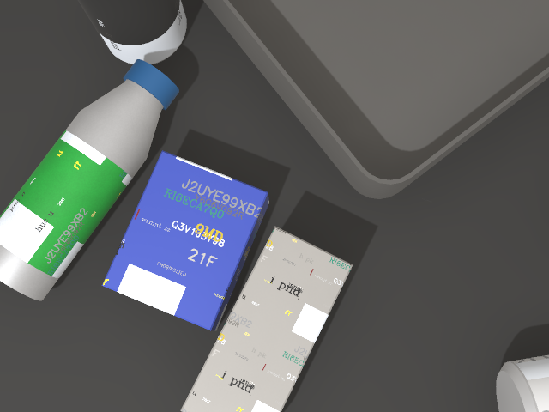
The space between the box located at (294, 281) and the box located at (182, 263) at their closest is 6 millimeters.
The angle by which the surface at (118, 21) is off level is 90 deg.
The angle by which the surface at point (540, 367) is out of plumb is 32 deg.
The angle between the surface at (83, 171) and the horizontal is 17 deg.
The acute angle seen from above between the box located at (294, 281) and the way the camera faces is 30 deg.
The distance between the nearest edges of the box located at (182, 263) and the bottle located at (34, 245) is 9 millimeters.
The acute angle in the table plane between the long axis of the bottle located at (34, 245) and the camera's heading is 37 deg.
